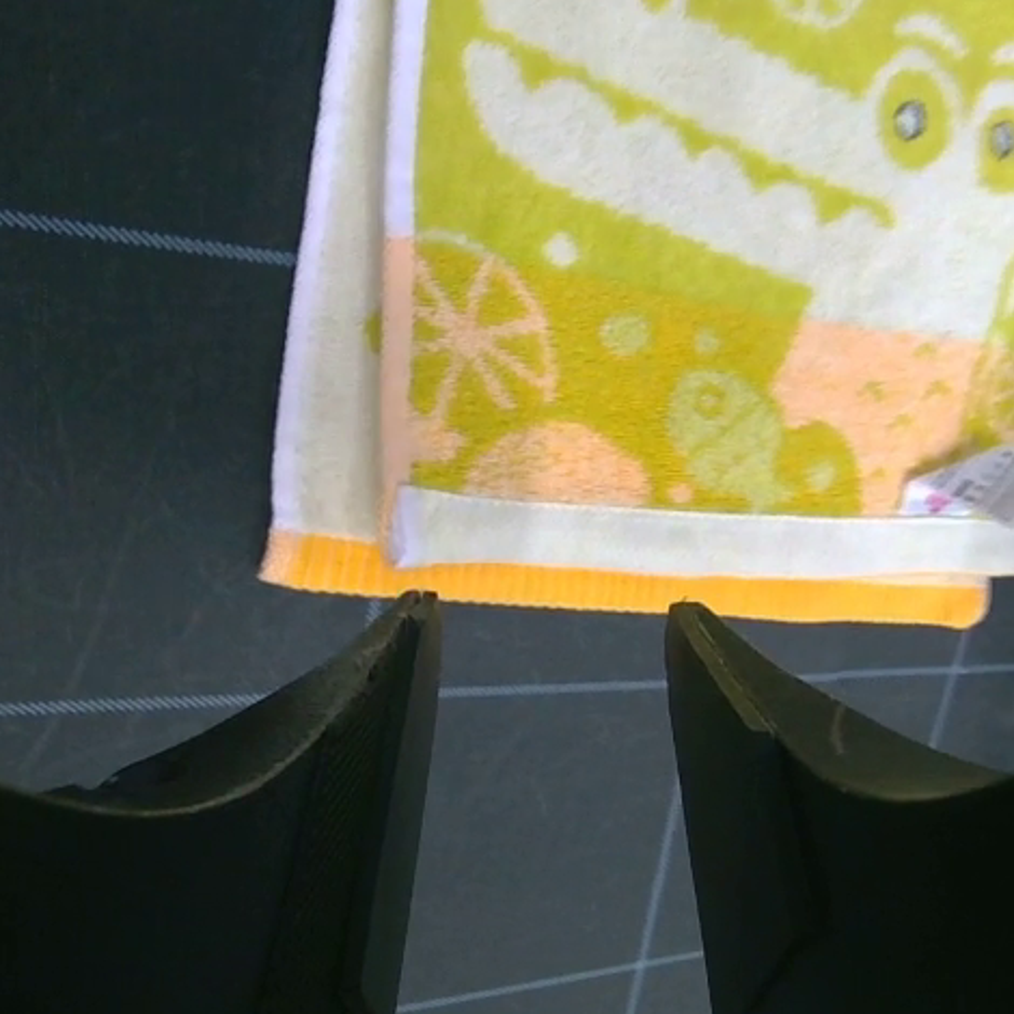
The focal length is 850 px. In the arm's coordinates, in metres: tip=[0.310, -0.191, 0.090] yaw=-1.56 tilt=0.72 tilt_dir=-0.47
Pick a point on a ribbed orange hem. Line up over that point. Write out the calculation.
Ribbed orange hem: at (307, 564)
Spot straight below the gripper: (451, 525)
Gap right in the picture ≈ -0.035 m
Gap up in the picture ≈ -0.008 m
Picture right, in the arm's axes = (cos(yaw), sin(yaw)) = (cos(-1.56), sin(-1.56)) = (0.011, -1.000)
Picture up, in the arm's axes = (-sin(yaw), cos(yaw)) = (1.000, 0.011)
Move = gap right × picture right + gap up × picture up = -0.035 × (0.011, -1.000) + (-0.008) × (1.000, 0.011) = (-0.008, 0.035) m
Target = tip + move = (0.310, -0.191) + (-0.008, 0.035) = (0.302, -0.156) m
Distance to move = √((-0.008)² + 0.035²) = 0.036 m
Lined up before moving (within 0.02 m)? 0.036 ≥ 0.02, so no
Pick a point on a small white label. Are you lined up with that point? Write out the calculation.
Small white label: at (997, 484)
Spot straight below the gripper: (451, 525)
Gap right in the picture ≈ 0.177 m
Gap up in the picture ≈ -0.003 m
Picture right, in the arm's axes = (cos(yaw), sin(yaw)) = (cos(-1.56), sin(-1.56)) = (0.011, -1.000)
Picture up, in the arm's axes = (-sin(yaw), cos(yaw)) = (1.000, 0.011)
Move = gap right × picture right + gap up × picture up = 0.177 × (0.011, -1.000) + (-0.003) × (1.000, 0.011) = (-0.001, -0.177) m
Target = tip + move = (0.310, -0.191) + (-0.001, -0.177) = (0.309, -0.368) m
Distance to move = √((-0.001)² + (-0.177)²) = 0.177 m
Lined up (within 0.02 m)? 0.177 ≥ 0.02, so no
